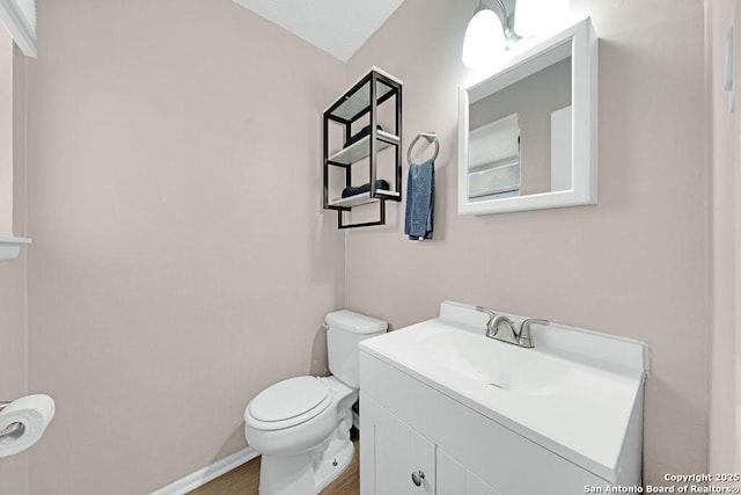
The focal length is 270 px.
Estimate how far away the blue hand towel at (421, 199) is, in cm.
122.4
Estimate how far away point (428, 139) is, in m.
1.23
